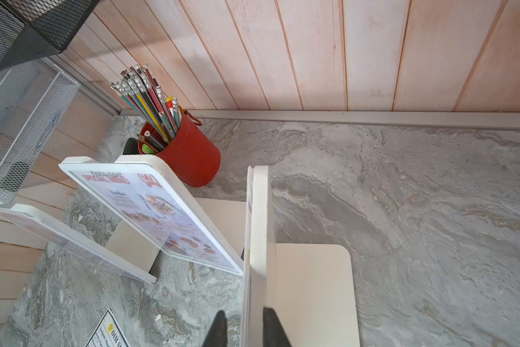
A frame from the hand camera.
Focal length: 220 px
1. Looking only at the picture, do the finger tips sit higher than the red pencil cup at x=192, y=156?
No.
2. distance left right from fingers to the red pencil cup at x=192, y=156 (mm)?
95 millimeters left to line up with the red pencil cup at x=192, y=156.
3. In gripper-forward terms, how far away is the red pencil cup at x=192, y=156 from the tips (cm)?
Estimated 29.8 centimeters.
